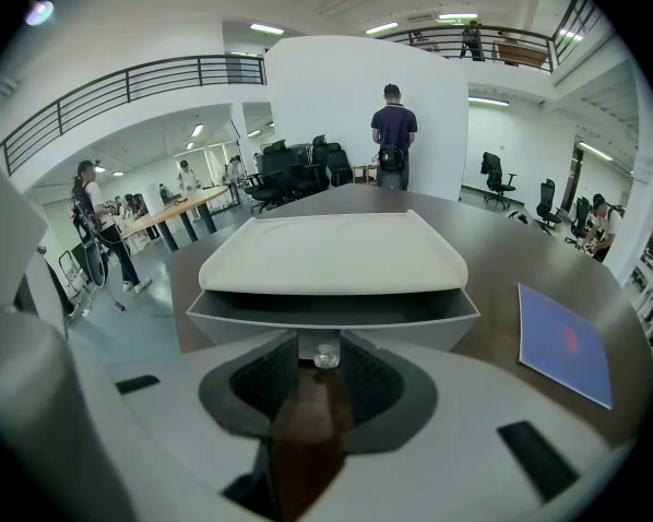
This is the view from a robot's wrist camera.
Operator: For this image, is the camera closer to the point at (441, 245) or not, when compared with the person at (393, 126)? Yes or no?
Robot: yes
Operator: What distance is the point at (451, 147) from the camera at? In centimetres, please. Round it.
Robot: 164
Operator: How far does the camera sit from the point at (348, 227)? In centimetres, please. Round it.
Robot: 20
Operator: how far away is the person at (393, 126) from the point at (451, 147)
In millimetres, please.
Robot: 1044
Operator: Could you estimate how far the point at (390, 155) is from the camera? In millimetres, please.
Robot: 1529
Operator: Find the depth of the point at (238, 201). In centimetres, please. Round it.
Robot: 362
